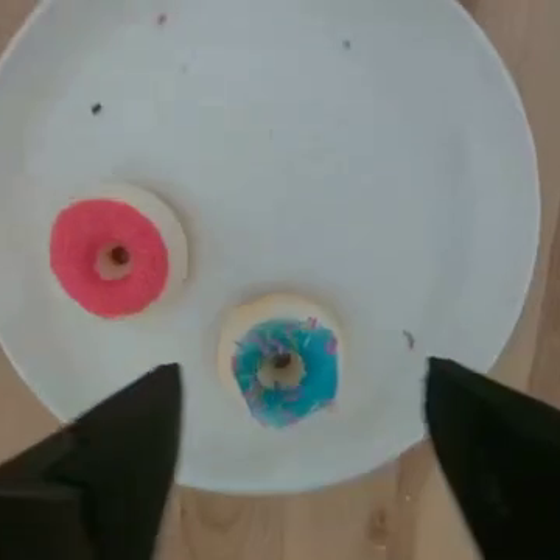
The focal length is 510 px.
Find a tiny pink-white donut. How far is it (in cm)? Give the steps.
Location: (119, 240)
Endpoints: (57, 278), (181, 227)
Apparent size = √((181 − 57)² + (278 − 227)²) = 134 px
Physical size ≈ 4.6 cm
Distance = focal length × physical size / apparent size = 510 × 4.6 / 134 = 17.5 cm
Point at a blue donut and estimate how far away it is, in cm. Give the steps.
Location: (282, 336)
Endpoints: (239, 389), (336, 347)
Apparent size = √((336 − 239)² + (389 − 347)²) = 106 px
Physical size ≈ 3.8 cm
Distance = focal length × physical size / apparent size = 510 × 3.8 / 106 = 18.3 cm
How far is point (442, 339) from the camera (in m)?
0.186
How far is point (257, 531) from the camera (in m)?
0.224
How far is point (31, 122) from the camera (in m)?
0.174
